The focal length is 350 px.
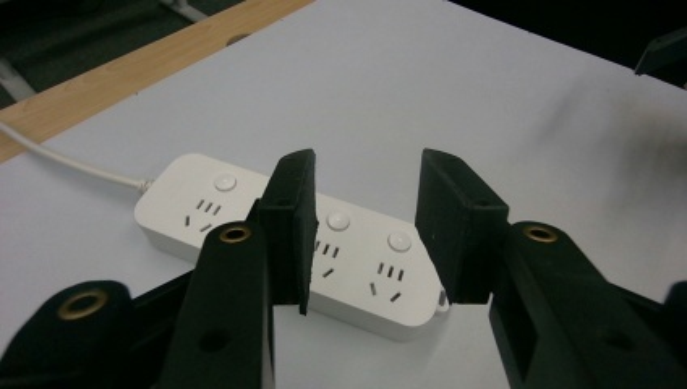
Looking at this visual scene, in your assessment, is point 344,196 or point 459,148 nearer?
point 344,196

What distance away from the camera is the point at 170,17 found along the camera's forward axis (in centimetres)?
169.5

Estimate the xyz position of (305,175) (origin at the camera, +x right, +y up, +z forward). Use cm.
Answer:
(-1.0, 0.5, 9.6)

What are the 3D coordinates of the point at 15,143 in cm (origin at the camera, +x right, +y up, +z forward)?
(-28.7, 4.5, 30.6)

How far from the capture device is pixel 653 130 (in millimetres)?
351

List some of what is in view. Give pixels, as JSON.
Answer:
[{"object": "strip", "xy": [243, 208]}]

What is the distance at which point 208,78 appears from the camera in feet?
1.200

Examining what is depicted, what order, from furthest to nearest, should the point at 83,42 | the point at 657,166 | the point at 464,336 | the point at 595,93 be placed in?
the point at 83,42, the point at 595,93, the point at 657,166, the point at 464,336

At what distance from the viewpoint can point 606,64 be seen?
1.375 feet

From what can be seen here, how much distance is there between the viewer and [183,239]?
22.1 centimetres

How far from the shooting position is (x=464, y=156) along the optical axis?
319 mm

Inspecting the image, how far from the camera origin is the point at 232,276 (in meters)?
0.065

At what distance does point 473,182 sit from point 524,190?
9.54 inches

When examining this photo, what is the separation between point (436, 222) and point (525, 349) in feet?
0.123

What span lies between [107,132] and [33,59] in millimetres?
1651

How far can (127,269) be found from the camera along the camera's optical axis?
0.239m

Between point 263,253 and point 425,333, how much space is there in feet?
0.608

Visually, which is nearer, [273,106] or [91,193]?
[91,193]
